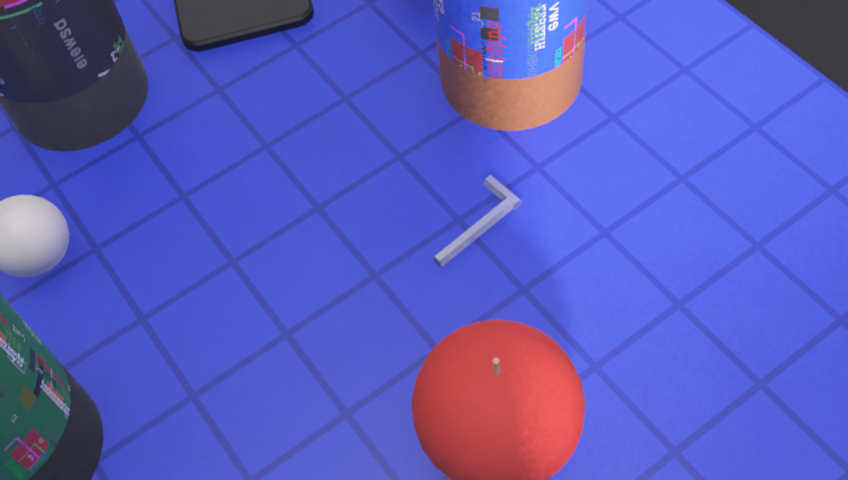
The hex key at <483, 222> from the ball at <31, 236>, distance?
Options: 44.3 cm | 21.2 cm
Answer: 21.2 cm
Pixel <321, 307> from pixel <705, 113>, distance?
Options: 47.3 cm | 22.0 cm
Answer: 22.0 cm
Pixel <23, 59> from pixel <490, 41>, distance?
Options: 22.1 cm | 15.1 cm | 32.5 cm
Answer: 22.1 cm
Pixel <78, 171> from pixel <286, 238>, distance?
Options: 20.0 cm | 12.4 cm | 7.7 cm | 4.7 cm
Answer: 12.4 cm
